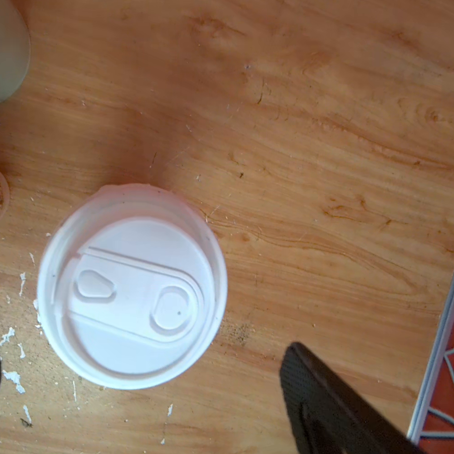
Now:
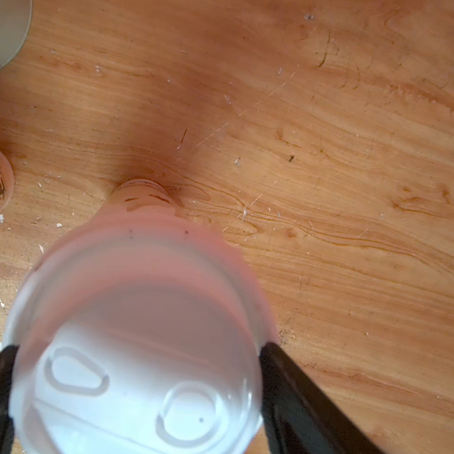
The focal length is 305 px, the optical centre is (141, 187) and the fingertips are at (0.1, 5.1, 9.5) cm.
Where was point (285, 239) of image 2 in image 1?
[241, 243]
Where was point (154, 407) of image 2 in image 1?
[147, 306]
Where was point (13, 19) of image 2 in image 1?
[16, 63]
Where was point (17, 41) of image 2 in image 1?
[18, 80]
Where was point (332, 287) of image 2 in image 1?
[282, 284]
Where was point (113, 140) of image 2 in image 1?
[95, 160]
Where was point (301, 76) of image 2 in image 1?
[244, 110]
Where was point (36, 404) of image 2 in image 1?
[69, 314]
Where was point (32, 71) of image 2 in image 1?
[28, 104]
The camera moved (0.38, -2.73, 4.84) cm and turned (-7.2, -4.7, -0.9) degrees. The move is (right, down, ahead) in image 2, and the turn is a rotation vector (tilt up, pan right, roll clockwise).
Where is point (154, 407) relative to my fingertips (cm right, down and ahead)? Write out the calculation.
Match in image 1: (147, 306)
Lens distortion: small
With the camera's turn undone = (147, 306) rotated by (7.2, 4.7, 0.9) degrees = (170, 264)
Parallax in y = 264 - 407 = -143 px
Pixels from centre = 264 - 187 = 77 px
Depth = (focal length * move down - pixels from centre * move ahead) / parallax = (305 * (-2.73) - 77 * 4.84) / (-143) = (-832.65 - 372.68) / (-143) = -1205.33 / (-143) = 8.4 cm
Right of the camera ≈ 0.4 cm
Down from the camera ≈ 5.7 cm
Offset = (right, down, depth) - fingertips = (0.4, 5.7, 8.4) - (0.1, 5.1, 9.5) = (0.3, 0.6, -1.1) cm
Between the fingers? yes
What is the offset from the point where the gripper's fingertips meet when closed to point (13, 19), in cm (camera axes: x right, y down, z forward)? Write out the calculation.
Match in image 1: (16, 63)
Lens distortion: small
With the camera's turn undone = (16, 63) rotated by (7.2, 4.7, 0.9) degrees = (40, 18)
Parallax in x = 40 - 13 = 27 px
Pixels from centre = 40 - 141 = -101 px
Depth = (focal length * move right - pixels from centre * move ahead) / parallax = (305 * 0.38 - (-101) * 4.84) / 27 = (115.9 - (-488.84)) / 27 = 604.74 / 27 = 22.4 cm
Right of the camera ≈ -9.4 cm
Down from the camera ≈ -11.5 cm
Offset = (right, down, depth) - fingertips = (-9.4, -11.5, 22.4) - (0.1, 5.1, 9.5) = (-9.5, -16.6, 12.9) cm
Between the fingers? no
